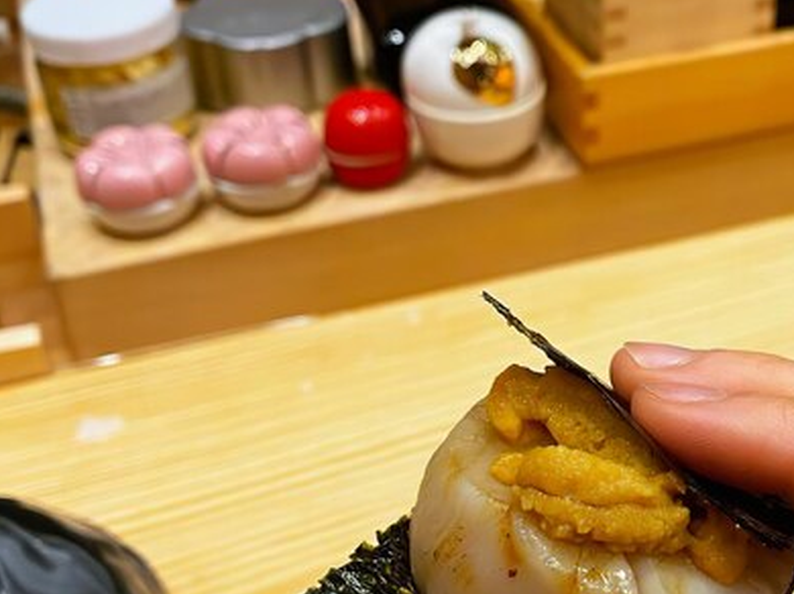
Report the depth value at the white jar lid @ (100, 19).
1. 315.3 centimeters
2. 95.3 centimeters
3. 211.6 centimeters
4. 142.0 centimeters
2.
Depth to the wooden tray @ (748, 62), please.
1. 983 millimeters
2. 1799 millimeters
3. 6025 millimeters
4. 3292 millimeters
1.
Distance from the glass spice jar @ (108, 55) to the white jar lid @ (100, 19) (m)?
0.018 meters.
